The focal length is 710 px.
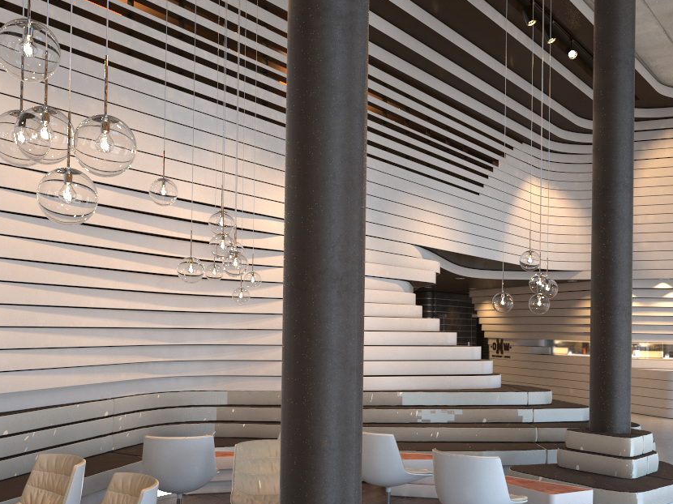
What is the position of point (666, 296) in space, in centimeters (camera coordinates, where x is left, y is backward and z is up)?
(-657, -1410, -90)

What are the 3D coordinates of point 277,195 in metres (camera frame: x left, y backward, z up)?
(0.66, -8.14, 0.62)

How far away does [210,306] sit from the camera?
7.82 metres

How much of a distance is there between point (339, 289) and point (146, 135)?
4216 mm

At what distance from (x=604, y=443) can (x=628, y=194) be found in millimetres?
2336

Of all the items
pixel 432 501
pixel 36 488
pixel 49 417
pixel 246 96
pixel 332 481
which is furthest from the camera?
pixel 246 96

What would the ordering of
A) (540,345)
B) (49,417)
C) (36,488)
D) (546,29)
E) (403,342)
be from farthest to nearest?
(540,345) > (546,29) > (403,342) > (49,417) > (36,488)

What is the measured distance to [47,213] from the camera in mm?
2094

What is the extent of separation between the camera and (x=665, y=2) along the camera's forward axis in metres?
10.00

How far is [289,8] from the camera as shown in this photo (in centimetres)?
338

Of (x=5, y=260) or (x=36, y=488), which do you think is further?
(x=5, y=260)

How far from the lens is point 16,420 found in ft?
19.2

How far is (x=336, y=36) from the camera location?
3.24 meters

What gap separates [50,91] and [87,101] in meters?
0.33

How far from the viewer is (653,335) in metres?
14.4

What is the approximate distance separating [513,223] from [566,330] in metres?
3.97

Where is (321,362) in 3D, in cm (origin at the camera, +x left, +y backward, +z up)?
(7, -308, -48)

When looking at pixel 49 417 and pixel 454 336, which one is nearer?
pixel 49 417

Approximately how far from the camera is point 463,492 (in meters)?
4.95

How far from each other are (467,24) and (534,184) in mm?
4967

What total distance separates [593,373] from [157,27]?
533cm

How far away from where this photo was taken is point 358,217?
3227mm

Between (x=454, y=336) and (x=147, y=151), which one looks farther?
(x=454, y=336)
